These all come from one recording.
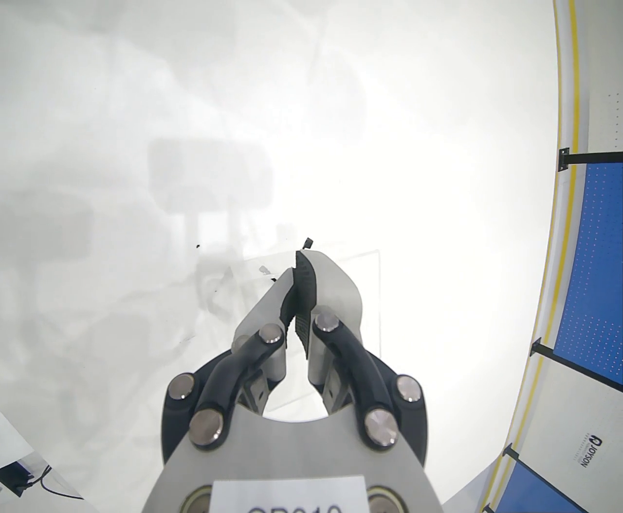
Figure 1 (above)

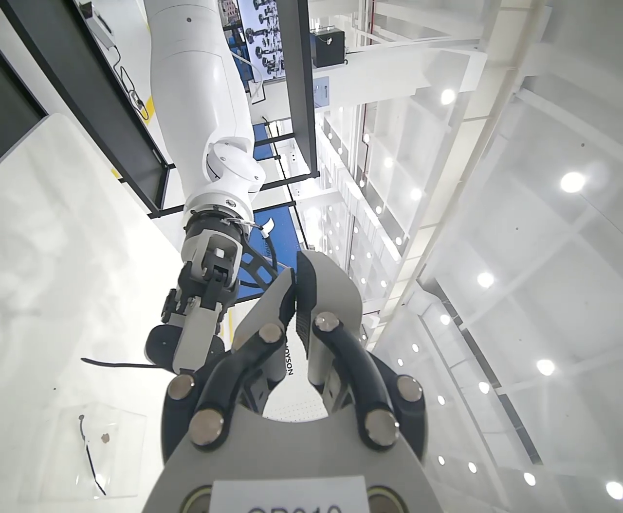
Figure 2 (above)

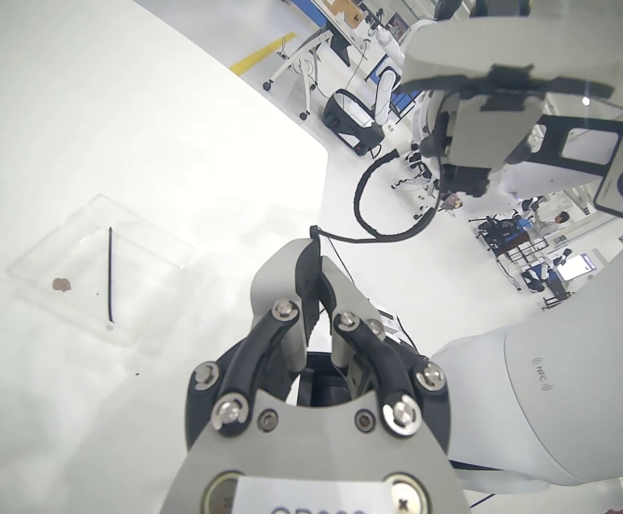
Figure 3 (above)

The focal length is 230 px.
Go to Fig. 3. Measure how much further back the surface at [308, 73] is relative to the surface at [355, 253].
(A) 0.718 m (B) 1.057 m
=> (A) 0.718 m
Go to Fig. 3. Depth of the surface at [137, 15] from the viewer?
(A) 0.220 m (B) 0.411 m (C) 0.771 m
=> (B) 0.411 m
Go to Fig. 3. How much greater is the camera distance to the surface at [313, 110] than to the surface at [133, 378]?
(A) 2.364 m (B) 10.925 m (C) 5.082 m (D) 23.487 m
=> (A) 2.364 m
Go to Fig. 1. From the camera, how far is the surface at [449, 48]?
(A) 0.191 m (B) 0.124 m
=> (A) 0.191 m
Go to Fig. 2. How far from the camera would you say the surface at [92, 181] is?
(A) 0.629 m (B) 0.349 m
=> (B) 0.349 m
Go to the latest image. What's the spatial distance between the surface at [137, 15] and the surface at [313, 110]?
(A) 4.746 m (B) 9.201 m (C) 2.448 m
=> (C) 2.448 m
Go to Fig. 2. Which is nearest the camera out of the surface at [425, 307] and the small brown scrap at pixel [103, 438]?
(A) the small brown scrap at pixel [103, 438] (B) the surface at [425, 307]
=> (A) the small brown scrap at pixel [103, 438]
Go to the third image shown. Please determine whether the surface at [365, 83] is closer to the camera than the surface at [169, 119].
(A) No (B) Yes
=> (A) No
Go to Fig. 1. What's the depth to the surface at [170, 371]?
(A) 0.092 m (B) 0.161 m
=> (B) 0.161 m
